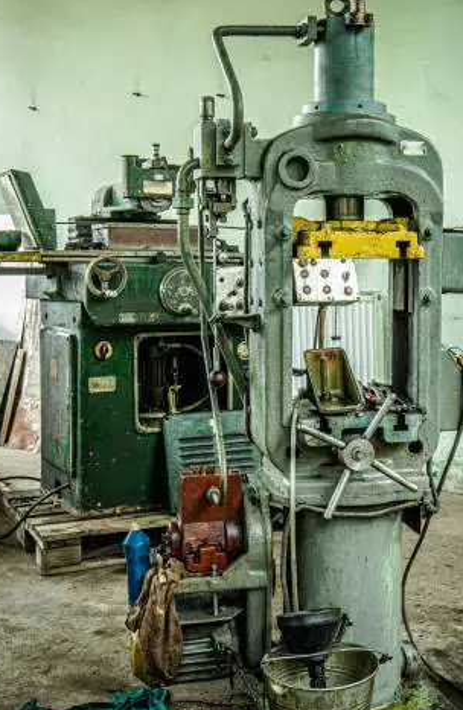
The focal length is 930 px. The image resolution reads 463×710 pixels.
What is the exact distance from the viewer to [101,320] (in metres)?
3.59

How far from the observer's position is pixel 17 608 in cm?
327

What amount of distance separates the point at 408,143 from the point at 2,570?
91.2 inches

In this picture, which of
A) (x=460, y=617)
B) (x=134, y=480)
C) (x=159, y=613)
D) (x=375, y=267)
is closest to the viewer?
(x=159, y=613)

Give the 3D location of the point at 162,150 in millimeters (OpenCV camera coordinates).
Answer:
(-412, -1219, 5499)

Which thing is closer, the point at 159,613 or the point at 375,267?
the point at 159,613

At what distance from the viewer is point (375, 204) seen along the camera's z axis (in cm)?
495

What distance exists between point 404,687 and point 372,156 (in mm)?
1420

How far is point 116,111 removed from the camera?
569cm

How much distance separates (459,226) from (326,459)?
2537 mm

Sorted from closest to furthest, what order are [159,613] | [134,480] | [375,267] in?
[159,613], [134,480], [375,267]

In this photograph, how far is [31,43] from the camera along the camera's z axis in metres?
6.05

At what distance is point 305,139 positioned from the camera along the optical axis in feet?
7.53

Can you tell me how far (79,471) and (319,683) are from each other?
1.77 metres

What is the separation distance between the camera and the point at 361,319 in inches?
191

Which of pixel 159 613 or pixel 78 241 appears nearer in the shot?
pixel 159 613

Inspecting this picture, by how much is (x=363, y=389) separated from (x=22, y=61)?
176 inches

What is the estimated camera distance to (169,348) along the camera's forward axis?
12.8 ft

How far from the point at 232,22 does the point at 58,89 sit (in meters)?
1.38

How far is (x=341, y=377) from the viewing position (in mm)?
2513

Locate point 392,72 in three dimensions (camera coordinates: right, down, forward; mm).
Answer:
(821, -1444, 4685)

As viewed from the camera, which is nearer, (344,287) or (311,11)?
(344,287)

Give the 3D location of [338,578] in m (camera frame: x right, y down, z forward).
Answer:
(0.27, 0.56, 2.35)
